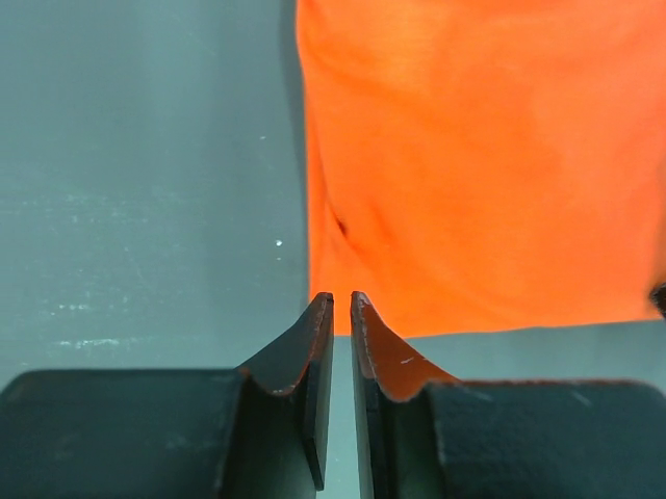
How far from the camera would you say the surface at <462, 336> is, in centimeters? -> 20.3
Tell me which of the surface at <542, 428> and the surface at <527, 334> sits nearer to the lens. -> surface at <542, 428>
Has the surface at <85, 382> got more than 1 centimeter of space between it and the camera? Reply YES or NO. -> YES.
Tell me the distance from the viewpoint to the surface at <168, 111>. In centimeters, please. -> 16.4
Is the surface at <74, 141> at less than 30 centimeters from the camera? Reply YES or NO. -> YES.
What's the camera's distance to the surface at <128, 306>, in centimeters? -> 17.5
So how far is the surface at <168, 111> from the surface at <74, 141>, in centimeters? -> 3.8
